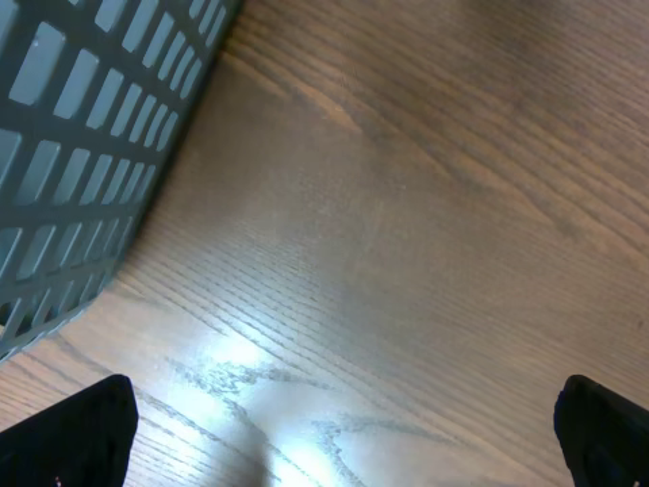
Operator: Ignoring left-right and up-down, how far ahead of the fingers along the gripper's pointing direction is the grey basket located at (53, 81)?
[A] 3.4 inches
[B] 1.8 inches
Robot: A
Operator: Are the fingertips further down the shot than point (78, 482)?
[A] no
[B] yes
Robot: A
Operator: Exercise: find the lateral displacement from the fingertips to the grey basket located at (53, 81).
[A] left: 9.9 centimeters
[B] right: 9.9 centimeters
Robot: A
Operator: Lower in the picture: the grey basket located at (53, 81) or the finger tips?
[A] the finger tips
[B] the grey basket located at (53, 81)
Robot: A
